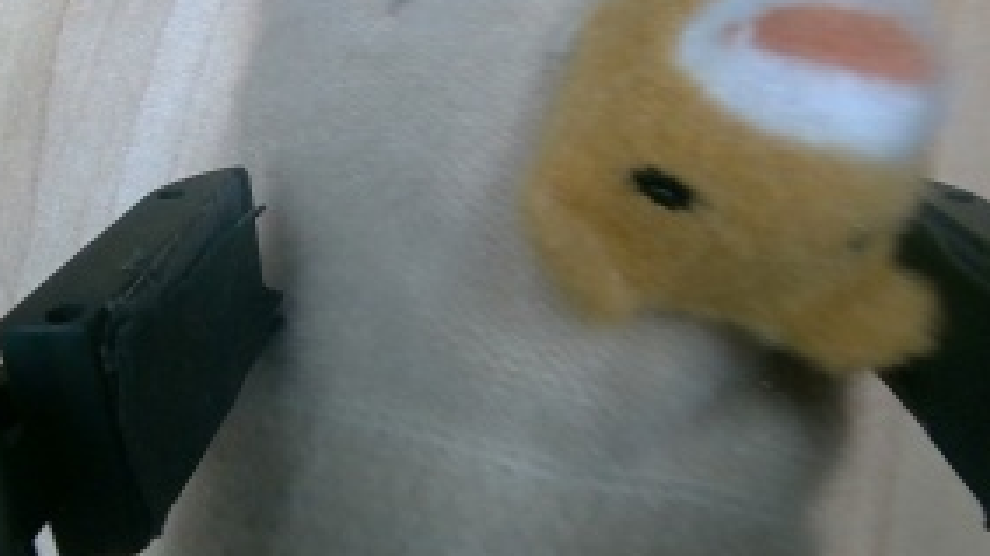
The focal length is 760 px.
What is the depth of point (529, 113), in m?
0.082
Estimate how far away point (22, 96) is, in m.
0.121
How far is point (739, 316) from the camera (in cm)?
6.8
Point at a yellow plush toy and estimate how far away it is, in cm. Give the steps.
Location: (725, 183)
Endpoints: (566, 86), (940, 92)
Size in pixels = √((940 - 566)² + (92 - 86)²) = 374 px
True size ≈ 3.2 cm
Depth = focal length × true size / size in pixels = 760 × 3.2 / 374 = 6.5 cm
